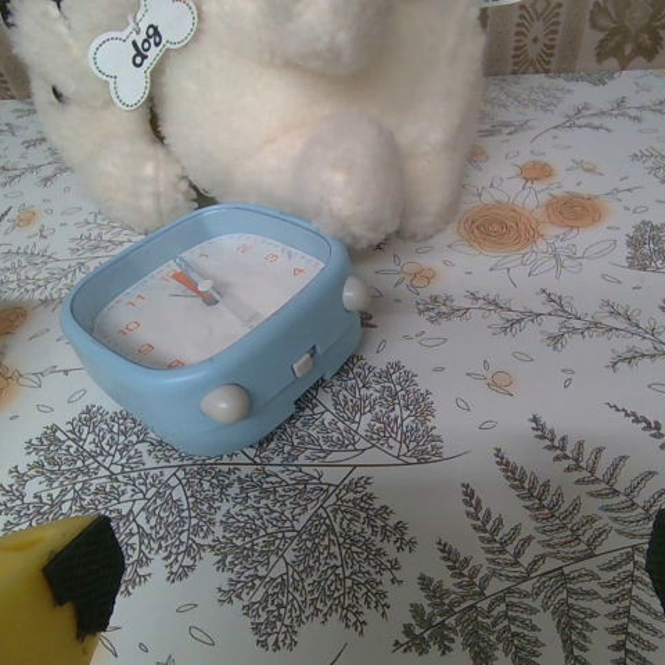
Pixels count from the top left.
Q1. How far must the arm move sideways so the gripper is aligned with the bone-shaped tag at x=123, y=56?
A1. 10.5 centimeters to the left

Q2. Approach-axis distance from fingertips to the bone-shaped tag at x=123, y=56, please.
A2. Roughly 17.9 centimeters

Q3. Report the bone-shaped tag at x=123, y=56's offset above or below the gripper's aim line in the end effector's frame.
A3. 8.1 centimeters up

